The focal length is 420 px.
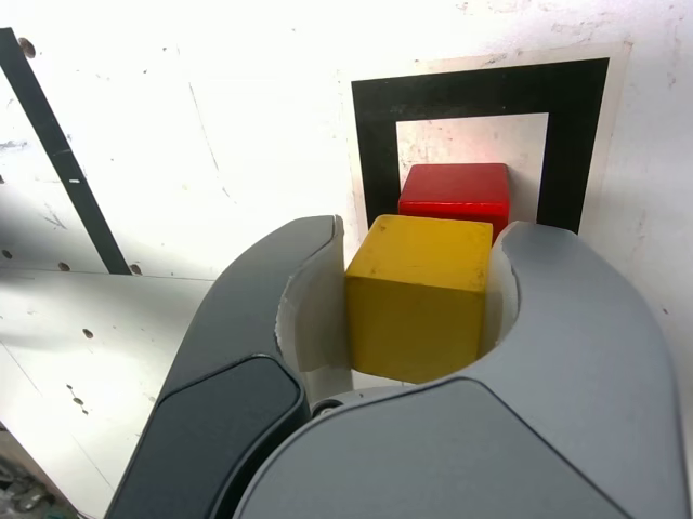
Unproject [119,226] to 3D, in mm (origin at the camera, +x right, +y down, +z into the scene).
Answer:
(-141, -21, 264)

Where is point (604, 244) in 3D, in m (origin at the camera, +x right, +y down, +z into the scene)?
(0.118, -0.007, 0.188)

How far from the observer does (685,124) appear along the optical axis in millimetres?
156

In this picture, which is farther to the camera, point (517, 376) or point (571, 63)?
point (571, 63)

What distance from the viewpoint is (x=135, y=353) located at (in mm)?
337

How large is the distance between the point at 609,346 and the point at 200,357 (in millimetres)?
69

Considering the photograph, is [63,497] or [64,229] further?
[63,497]

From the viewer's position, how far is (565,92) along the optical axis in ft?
0.527

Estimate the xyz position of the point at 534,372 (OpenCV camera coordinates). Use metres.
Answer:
(0.028, 0.017, 0.063)

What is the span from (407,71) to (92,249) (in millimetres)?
235

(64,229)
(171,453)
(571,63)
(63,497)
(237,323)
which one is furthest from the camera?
(63,497)

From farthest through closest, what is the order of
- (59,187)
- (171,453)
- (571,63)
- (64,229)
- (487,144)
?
(64,229)
(59,187)
(487,144)
(571,63)
(171,453)

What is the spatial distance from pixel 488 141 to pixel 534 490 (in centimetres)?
15.6

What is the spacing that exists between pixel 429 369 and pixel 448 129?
0.107 m

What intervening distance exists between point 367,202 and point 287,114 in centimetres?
5.6

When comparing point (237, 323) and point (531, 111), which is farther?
point (531, 111)

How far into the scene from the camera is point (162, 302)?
293mm

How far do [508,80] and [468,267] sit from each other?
0.301 feet

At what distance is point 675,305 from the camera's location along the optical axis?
0.639 feet

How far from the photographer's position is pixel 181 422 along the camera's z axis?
0.066 metres

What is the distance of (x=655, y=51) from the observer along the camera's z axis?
147 mm

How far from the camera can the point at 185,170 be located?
22.7cm

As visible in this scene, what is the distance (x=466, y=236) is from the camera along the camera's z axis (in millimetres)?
130
